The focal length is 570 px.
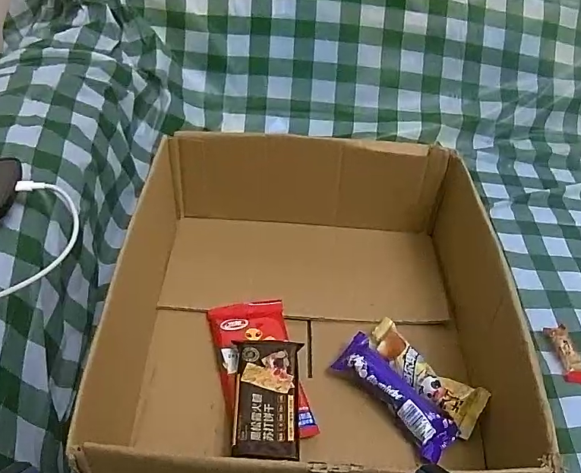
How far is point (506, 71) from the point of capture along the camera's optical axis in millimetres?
771

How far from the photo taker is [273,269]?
1.749 ft

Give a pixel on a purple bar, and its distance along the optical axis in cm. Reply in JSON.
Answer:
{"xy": [395, 398], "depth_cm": 39.3}

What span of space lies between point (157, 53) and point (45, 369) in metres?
0.481

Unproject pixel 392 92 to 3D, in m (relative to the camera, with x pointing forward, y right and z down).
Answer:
(0.783, 0.146, -0.208)

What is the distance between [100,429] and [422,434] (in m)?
0.222

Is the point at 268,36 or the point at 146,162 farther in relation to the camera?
the point at 268,36

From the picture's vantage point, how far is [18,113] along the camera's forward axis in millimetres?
511

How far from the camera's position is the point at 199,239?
560mm

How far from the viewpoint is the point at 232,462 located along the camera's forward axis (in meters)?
0.269

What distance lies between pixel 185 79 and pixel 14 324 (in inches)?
19.28

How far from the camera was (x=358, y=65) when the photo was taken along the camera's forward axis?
2.535ft

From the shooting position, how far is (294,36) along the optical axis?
0.758m

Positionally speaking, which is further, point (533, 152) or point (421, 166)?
point (533, 152)

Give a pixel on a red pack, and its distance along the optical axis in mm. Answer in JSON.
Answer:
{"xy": [247, 322], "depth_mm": 467}

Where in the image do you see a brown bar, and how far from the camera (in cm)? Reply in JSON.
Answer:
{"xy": [266, 402], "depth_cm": 38.7}

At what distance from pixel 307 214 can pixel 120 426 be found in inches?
11.84

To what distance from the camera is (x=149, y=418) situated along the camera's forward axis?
399 millimetres

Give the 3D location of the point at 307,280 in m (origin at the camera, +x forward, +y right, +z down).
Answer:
(0.526, 0.016, 0.041)

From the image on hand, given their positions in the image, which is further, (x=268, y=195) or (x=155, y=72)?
(x=155, y=72)
